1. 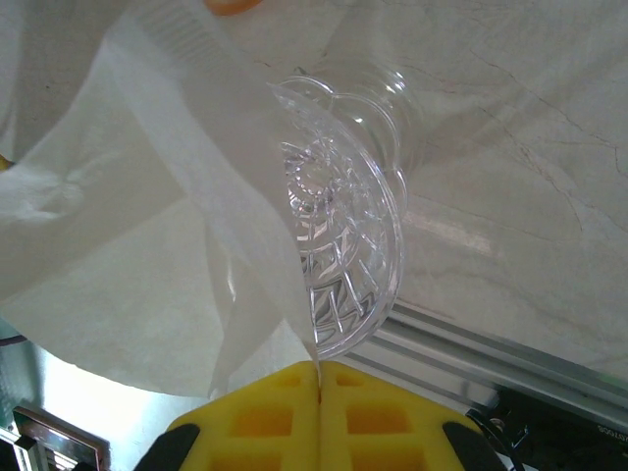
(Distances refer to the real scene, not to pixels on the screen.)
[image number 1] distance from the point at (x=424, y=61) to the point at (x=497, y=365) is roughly 25.2 centimeters
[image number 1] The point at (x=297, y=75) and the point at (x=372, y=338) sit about 23.2 centimeters from each other.
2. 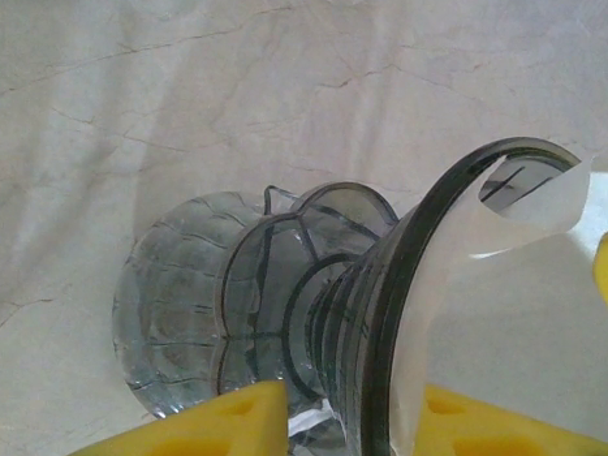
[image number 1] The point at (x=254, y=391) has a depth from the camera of 7.5 centimeters.
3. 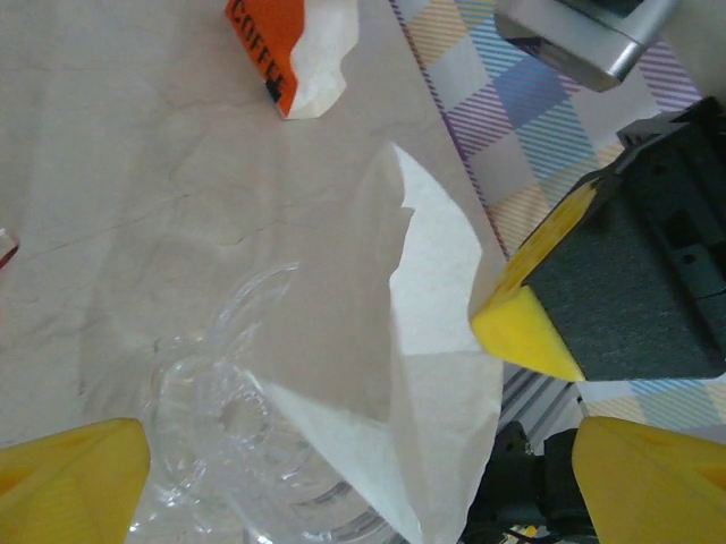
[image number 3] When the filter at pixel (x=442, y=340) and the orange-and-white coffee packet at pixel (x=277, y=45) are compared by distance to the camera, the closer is the filter.
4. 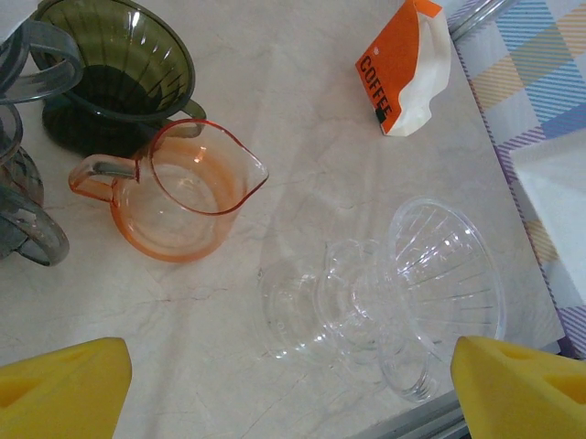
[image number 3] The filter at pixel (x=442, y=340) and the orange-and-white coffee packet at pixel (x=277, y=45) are 36.0 centimeters apart.
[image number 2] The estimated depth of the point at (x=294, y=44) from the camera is 28.7 centimeters.
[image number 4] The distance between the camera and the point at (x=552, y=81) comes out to 69.6 centimeters.
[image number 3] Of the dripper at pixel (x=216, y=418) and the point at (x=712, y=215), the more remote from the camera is the dripper at pixel (x=216, y=418).
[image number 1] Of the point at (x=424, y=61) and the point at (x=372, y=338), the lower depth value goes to the point at (x=424, y=61).
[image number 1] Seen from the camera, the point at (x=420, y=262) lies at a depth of 30.4 centimeters.
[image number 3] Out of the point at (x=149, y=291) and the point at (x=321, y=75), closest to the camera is the point at (x=149, y=291).
